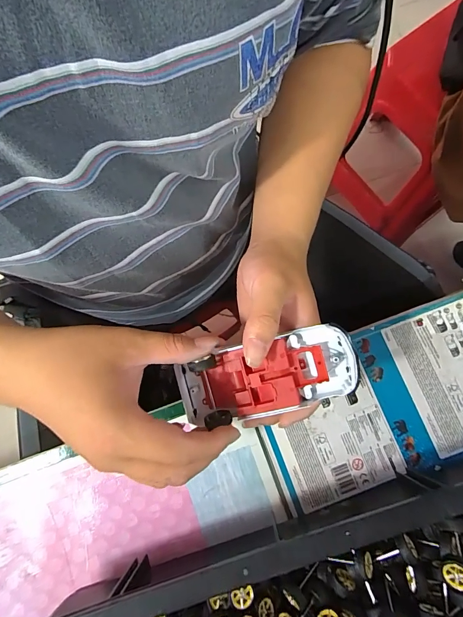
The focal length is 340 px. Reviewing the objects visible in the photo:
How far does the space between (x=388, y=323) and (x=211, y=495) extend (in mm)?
246

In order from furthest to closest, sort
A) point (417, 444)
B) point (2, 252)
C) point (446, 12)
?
point (446, 12)
point (417, 444)
point (2, 252)

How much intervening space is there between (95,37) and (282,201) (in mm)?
184

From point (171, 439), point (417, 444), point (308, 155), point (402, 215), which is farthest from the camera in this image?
point (402, 215)

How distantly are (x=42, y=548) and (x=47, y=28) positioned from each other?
398 mm

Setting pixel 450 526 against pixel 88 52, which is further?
pixel 450 526

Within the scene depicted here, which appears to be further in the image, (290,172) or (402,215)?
(402,215)

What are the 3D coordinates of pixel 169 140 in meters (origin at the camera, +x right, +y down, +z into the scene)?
(-0.039, -0.106, 0.215)

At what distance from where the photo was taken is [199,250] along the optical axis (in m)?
0.332

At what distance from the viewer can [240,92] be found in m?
0.209

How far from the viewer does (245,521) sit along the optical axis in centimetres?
32.2

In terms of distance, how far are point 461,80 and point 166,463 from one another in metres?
0.774

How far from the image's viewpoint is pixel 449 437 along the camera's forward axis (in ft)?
1.085

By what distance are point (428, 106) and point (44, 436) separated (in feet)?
2.990

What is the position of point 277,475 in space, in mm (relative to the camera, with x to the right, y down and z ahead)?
(45, 162, 330)

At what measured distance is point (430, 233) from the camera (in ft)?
3.793

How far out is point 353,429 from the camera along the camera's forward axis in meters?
0.336

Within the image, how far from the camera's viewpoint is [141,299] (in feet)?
1.121

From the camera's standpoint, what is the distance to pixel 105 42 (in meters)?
0.152

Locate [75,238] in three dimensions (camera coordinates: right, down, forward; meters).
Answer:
(-0.112, -0.051, 0.245)

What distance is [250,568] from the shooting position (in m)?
0.234

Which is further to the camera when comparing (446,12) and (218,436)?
(446,12)

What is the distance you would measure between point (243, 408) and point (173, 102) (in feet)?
0.653
